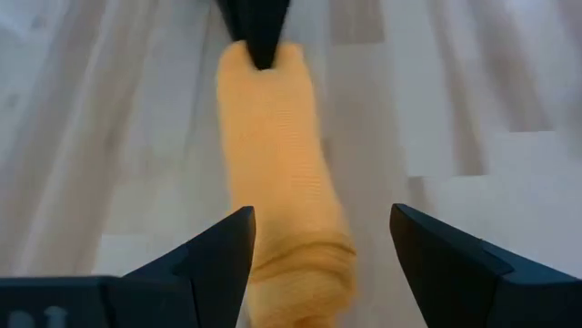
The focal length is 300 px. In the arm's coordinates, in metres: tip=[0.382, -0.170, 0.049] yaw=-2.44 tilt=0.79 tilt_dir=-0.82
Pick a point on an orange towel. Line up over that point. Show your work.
Orange towel: pixel (302, 283)
Where the gripper would land: (318, 234)
Error right in the picture ≈ -0.008 m
Error up in the picture ≈ -0.021 m
Picture right, in the arm's axes = (cos(yaw), sin(yaw)) = (cos(-2.44), sin(-2.44)) = (-0.764, -0.645)
Picture up, in the arm's axes = (-sin(yaw), cos(yaw)) = (0.645, -0.764)
Move = error right * picture right + error up * picture up = -0.008 * (-0.764, -0.645) + (-0.021) * (0.645, -0.764) = (-0.007, 0.021) m
Target = tip + move = (0.382, -0.170) + (-0.007, 0.021) = (0.375, -0.149) m
Distance to move = sqrt((-0.007)^2 + 0.021^2) = 0.022 m
Already lined up (within 0.02 m)? 0.022 >= 0.02, so no
